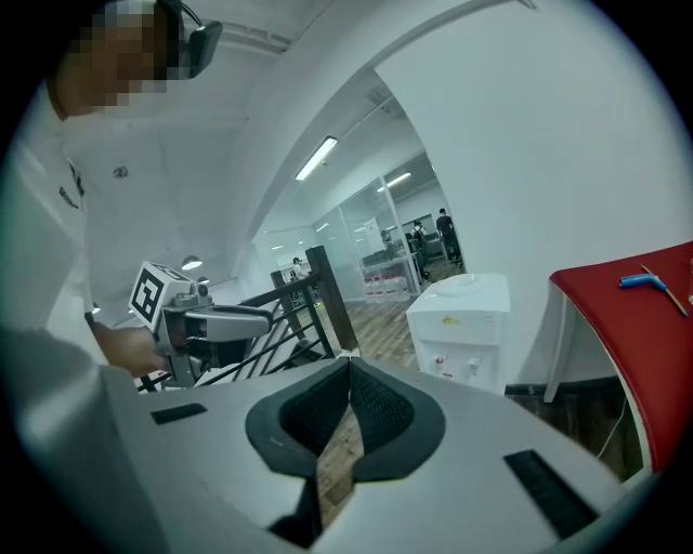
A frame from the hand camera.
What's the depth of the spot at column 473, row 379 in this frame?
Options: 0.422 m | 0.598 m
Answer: 0.422 m
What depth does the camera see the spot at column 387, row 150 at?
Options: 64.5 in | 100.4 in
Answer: 100.4 in
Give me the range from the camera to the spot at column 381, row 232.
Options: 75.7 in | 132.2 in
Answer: 132.2 in
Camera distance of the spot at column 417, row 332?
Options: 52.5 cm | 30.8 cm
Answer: 52.5 cm
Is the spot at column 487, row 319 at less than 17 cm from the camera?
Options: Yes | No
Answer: No
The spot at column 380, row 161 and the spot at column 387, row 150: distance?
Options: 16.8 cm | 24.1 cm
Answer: 24.1 cm
